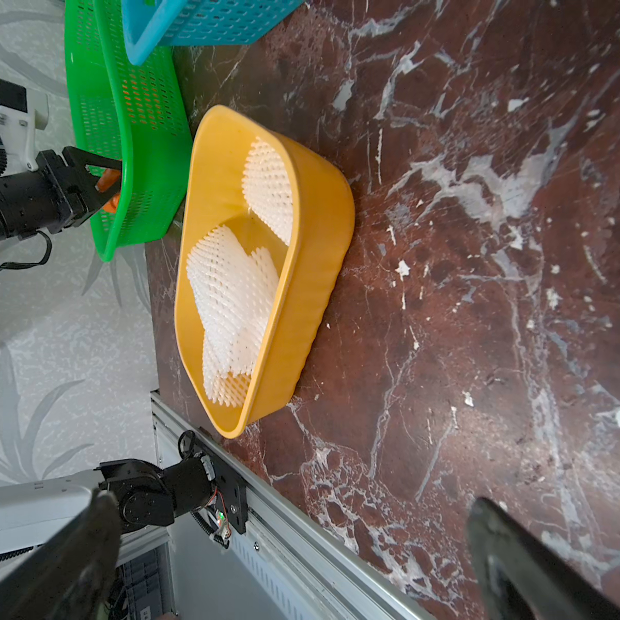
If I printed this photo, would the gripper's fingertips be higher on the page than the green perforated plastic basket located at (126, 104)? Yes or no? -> no
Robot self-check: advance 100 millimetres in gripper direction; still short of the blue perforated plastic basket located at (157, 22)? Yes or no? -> yes
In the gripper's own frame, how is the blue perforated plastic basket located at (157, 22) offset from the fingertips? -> left: 90 millimetres, up: 145 millimetres, forward: 225 millimetres
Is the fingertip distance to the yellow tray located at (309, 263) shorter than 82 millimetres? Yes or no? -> no
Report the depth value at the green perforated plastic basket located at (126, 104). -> 378 millimetres
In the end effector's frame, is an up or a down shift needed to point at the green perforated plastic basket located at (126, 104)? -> up
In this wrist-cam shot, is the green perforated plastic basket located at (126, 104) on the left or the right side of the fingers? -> left
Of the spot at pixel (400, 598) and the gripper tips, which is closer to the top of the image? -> the gripper tips
